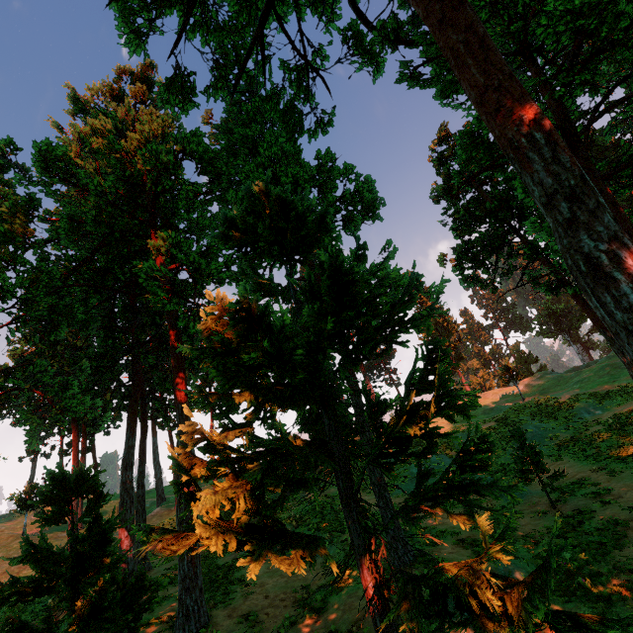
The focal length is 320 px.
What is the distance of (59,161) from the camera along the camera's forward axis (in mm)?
11664

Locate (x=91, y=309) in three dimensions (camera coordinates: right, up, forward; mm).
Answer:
(-11147, 367, 15680)

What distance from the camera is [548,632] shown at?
793cm

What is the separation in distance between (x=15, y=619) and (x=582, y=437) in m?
28.3

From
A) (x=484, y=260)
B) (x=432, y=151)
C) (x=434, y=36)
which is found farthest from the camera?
(x=432, y=151)

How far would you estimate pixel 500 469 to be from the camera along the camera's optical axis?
20.8 m

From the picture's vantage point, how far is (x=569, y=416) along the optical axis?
24.7m

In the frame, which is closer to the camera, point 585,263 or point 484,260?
point 585,263

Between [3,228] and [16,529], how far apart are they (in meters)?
49.7

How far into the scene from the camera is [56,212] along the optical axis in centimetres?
2133

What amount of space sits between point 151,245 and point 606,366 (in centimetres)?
4578

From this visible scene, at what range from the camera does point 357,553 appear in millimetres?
5297

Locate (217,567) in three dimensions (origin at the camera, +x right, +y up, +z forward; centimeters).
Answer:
(-526, -1327, 1675)

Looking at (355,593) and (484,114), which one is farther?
(355,593)

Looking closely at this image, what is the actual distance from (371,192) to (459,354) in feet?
155

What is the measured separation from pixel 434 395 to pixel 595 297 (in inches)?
107

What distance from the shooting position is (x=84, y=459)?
39.7 metres

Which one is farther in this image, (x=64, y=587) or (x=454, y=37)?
(x=64, y=587)

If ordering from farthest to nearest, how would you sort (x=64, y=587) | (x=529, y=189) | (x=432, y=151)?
(x=432, y=151) > (x=64, y=587) > (x=529, y=189)

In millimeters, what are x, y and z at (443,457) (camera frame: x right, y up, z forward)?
(9939, -11021, 24750)

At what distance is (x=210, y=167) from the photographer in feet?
48.7

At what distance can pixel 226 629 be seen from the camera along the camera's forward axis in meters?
10.7

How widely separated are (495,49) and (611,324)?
4.80 metres
